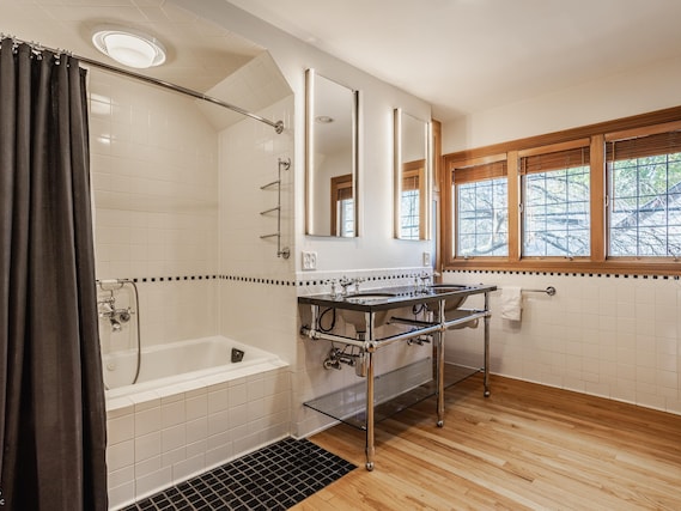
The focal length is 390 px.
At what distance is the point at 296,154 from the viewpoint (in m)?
2.42

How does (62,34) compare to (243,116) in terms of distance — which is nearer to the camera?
(62,34)

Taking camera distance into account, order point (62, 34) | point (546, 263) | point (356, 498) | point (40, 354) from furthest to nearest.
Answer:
point (546, 263)
point (62, 34)
point (356, 498)
point (40, 354)

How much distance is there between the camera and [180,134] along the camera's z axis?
9.95 feet

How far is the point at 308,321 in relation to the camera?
2459 mm

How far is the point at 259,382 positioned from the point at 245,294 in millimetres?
788

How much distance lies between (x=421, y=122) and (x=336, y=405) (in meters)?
2.39

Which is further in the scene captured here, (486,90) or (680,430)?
(486,90)

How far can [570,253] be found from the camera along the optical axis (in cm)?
313

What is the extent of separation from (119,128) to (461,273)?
3079mm

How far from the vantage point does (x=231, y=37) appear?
2149 mm

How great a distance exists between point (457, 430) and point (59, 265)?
2.32 meters

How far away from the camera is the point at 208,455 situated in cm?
207

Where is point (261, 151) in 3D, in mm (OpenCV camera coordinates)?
(-549, -726, 2724)

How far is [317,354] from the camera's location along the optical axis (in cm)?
252

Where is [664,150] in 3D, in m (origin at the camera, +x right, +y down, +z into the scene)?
(2.29, -0.75, 2.70)

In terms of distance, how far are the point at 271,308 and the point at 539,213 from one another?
93.9 inches

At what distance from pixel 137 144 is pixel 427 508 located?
9.43ft

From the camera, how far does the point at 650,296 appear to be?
8.97 feet

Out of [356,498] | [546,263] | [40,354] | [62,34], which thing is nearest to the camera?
[40,354]

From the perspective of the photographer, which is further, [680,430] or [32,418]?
[680,430]

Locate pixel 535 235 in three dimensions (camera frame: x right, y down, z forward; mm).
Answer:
(1687, -177, 3327)

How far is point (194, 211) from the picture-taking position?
312cm
